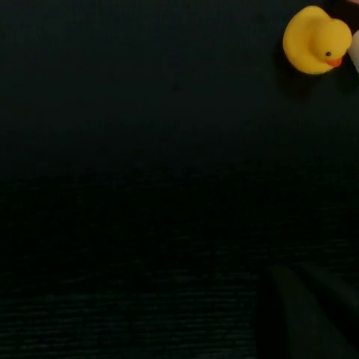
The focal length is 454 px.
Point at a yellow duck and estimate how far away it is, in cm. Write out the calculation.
Position in the image: (314, 31)
Opposite edges: (286, 26), (342, 58)
Apparent size = sqrt((342 - 286)^2 + (58 - 26)^2) = 64 px
Real size ≈ 5.7 cm
Depth = focal length * real size / apparent size = 454 * 5.7 / 64 = 40.4 cm
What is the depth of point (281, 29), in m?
0.408
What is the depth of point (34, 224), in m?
0.351
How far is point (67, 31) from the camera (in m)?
0.395
